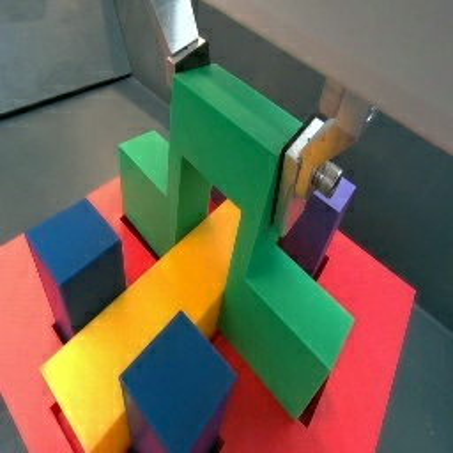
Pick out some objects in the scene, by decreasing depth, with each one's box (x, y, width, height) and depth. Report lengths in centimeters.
purple block: [280, 179, 76, 97]; 18.9 cm
red board: [0, 179, 414, 274]; 15.4 cm
blue block: [27, 200, 99, 140]; 11.9 cm
yellow block: [41, 202, 200, 251]; 11.8 cm
blue block: [120, 311, 115, 142]; 9.4 cm

